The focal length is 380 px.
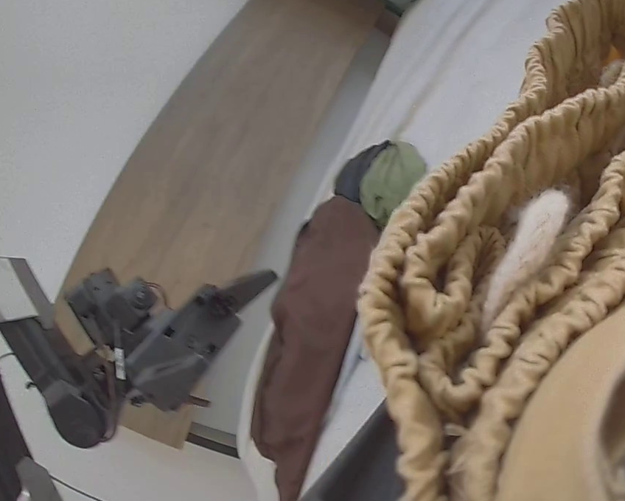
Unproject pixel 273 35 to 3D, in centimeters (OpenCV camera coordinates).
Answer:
(-15.9, -64.5, 110.9)

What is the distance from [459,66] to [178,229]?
76.4 centimetres

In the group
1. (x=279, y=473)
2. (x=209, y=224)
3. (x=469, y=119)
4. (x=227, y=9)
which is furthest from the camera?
(x=227, y=9)

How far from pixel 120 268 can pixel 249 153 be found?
1.410 ft

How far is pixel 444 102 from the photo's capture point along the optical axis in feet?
1.580

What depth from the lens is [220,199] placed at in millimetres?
1012

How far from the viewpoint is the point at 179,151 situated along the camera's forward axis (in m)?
1.010

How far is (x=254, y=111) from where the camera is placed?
3.500ft

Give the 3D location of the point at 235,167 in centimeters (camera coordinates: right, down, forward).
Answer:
(-20.8, -20.8, 103.2)

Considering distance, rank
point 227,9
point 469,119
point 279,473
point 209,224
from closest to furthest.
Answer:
1. point 469,119
2. point 279,473
3. point 209,224
4. point 227,9

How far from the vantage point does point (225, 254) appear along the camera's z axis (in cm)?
99.7

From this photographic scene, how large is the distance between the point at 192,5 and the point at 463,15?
0.930 m

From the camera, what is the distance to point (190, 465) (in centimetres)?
88.4

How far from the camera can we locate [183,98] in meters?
1.030

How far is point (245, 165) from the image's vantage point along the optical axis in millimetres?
1038

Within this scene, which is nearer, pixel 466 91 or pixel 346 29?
pixel 466 91

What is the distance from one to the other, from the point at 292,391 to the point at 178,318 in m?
0.228

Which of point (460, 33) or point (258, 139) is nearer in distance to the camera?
point (460, 33)

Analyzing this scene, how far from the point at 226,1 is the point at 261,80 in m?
0.352

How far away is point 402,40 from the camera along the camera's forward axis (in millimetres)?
983

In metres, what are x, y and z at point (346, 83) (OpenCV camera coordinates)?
(0.086, -0.521, 1.155)

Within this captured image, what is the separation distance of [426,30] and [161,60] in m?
0.775
